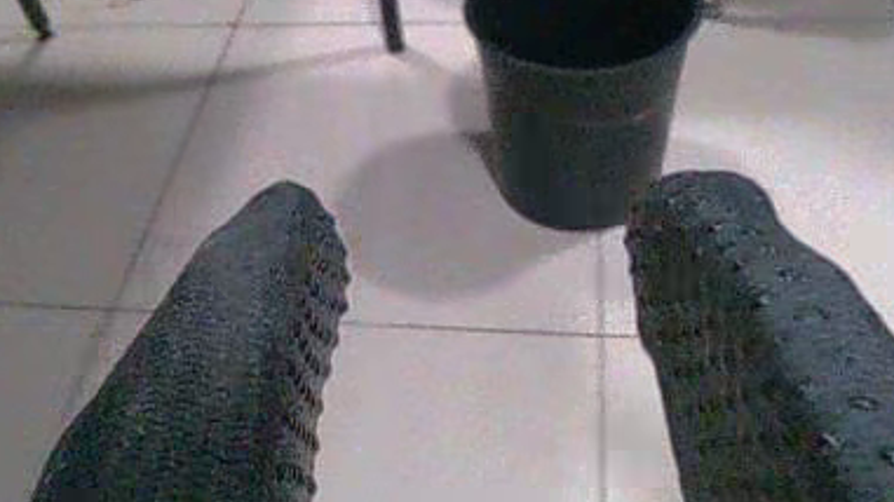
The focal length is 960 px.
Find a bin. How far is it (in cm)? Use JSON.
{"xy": [580, 76], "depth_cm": 86.9}
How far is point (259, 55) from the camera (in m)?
1.334
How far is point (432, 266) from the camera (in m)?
1.038
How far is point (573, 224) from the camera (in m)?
1.037
